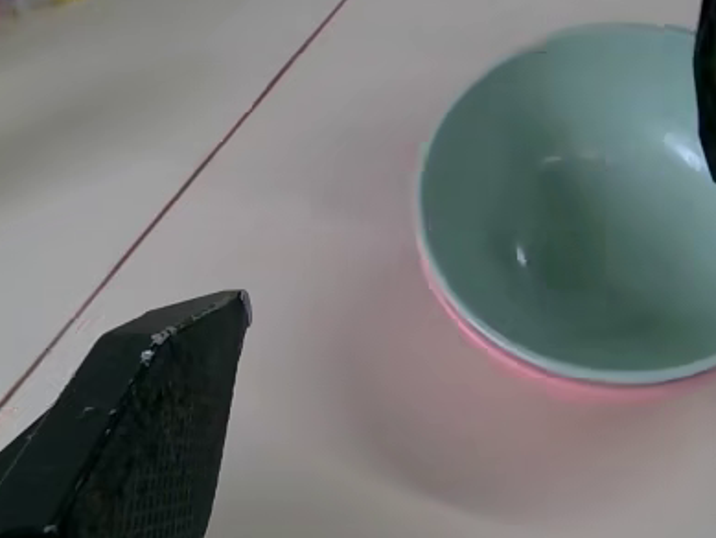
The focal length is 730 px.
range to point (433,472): 9.3 in
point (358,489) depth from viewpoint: 9.3 in
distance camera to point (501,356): 8.4 in
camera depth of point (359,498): 9.2 in
